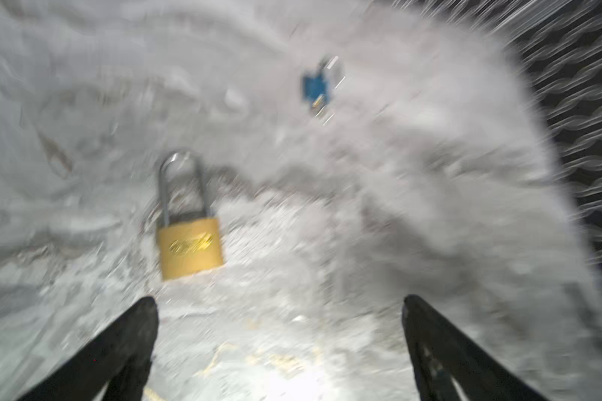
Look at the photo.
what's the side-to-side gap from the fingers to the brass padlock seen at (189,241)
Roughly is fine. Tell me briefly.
Looks like 9 cm left.

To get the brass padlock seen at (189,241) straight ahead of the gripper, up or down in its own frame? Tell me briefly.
It's down in the gripper's frame.

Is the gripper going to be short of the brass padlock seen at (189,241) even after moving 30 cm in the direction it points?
no

